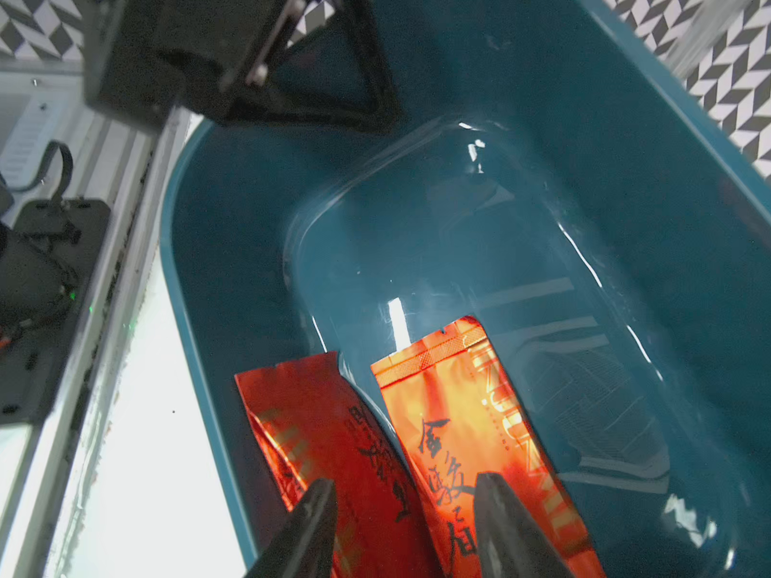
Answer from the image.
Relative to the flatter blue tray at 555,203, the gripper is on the left.
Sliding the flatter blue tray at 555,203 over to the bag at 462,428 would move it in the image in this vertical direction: down.
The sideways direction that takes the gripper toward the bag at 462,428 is right.
